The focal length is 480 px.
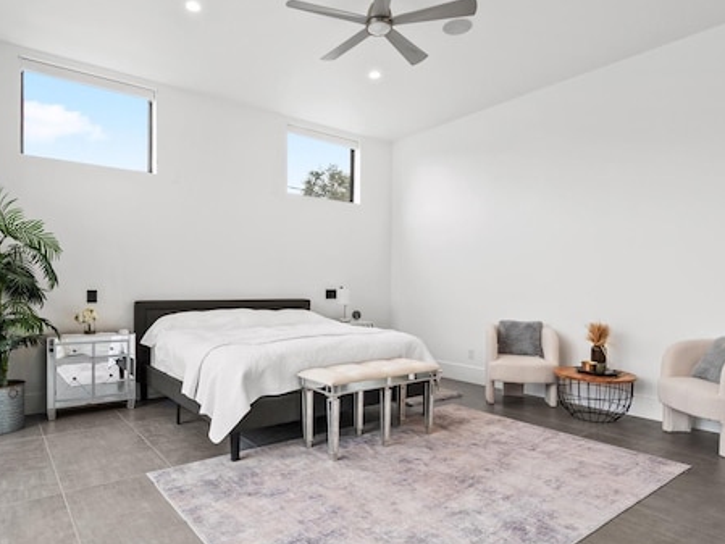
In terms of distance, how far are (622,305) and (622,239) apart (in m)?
0.63

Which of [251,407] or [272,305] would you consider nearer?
[251,407]

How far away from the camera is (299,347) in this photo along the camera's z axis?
3513 millimetres

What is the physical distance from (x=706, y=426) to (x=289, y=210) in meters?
4.72

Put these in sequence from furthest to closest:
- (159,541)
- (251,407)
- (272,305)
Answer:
(272,305)
(251,407)
(159,541)

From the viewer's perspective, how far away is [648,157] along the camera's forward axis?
14.9 feet

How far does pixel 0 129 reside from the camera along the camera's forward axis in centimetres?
410

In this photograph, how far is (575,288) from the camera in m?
5.01

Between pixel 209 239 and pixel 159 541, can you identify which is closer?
pixel 159 541

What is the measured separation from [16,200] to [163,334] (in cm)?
178

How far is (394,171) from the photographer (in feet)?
23.4

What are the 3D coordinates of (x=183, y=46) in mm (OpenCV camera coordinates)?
(-1604, -2011, 4213)

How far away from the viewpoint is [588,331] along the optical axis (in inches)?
188

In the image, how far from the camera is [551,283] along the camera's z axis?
5.22m

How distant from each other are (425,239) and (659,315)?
2968mm

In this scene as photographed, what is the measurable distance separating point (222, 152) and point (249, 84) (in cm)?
84

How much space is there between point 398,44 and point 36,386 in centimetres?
422

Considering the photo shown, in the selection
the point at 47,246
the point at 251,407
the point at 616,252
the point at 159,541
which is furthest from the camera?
the point at 616,252

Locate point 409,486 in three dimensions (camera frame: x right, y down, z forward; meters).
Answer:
(0.27, 1.25, 2.77)

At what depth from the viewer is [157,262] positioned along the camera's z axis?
16.2ft

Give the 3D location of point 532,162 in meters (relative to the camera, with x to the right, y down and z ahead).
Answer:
(1.86, -1.21, 5.42)

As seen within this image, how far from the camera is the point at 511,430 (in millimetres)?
3939
